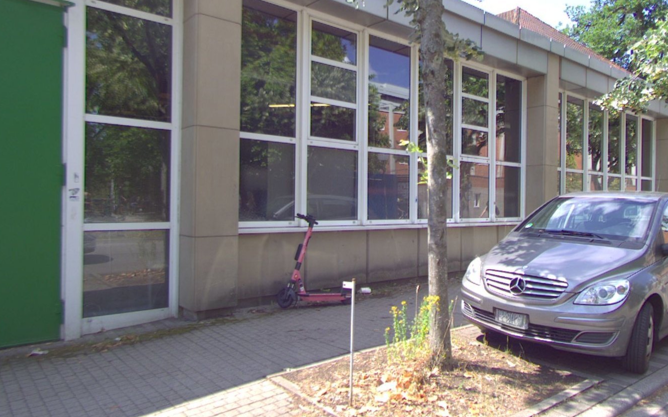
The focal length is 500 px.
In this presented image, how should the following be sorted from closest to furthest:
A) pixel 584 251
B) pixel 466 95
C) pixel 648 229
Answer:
pixel 584 251
pixel 648 229
pixel 466 95

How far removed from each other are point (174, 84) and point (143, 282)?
2.28m

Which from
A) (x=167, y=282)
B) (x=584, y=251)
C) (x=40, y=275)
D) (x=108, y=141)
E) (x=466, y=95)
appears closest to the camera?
(x=584, y=251)

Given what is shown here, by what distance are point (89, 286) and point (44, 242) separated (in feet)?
3.62

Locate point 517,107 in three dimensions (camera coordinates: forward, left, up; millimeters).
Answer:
(11097, -4197, 2225)

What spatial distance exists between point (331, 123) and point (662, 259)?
25.5 m

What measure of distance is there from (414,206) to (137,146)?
462 centimetres

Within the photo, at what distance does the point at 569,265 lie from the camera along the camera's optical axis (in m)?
4.35

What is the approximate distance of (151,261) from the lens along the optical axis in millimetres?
6132

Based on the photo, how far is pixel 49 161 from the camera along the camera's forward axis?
5.35 metres

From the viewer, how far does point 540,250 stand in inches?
187

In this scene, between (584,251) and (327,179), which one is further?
(327,179)

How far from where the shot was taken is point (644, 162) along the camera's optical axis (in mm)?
15760

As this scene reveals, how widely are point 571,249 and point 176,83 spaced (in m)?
4.79

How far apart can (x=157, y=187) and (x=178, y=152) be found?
1.53 ft

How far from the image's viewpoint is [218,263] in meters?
5.94

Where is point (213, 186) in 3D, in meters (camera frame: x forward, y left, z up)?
(5.90, 1.40, 0.25)

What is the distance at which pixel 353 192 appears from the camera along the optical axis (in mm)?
7919

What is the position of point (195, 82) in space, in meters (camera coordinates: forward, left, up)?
(5.81, 1.59, 1.40)

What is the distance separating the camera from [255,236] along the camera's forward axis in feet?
21.8

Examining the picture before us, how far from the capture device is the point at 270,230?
21.9ft

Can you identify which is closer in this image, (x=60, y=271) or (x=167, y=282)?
(x=60, y=271)
